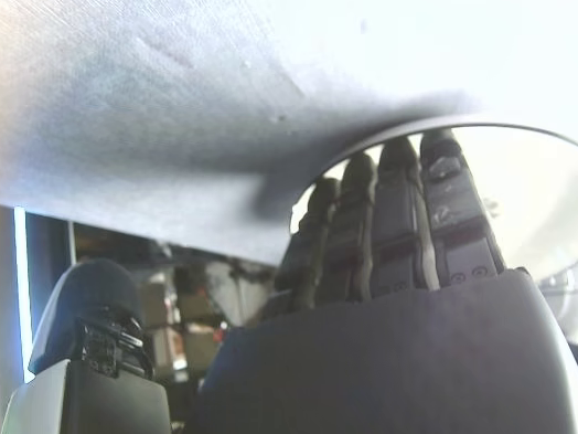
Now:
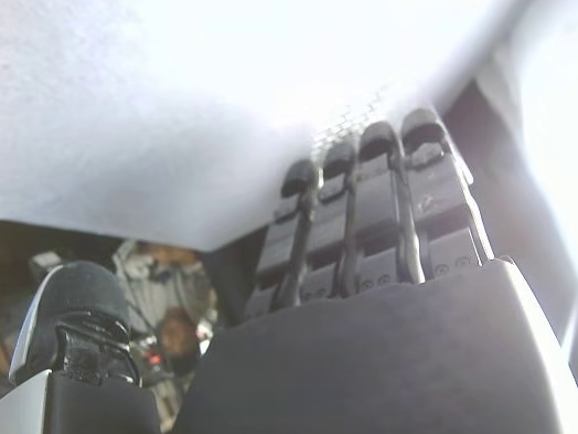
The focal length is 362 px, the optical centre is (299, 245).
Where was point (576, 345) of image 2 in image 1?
out of view
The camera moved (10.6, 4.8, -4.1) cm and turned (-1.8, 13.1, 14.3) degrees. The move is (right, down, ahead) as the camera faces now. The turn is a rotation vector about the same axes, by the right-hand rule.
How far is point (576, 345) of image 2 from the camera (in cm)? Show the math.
Same point in image 1: out of view, so can't triangulate
Estimated depth ~ 60.5 cm
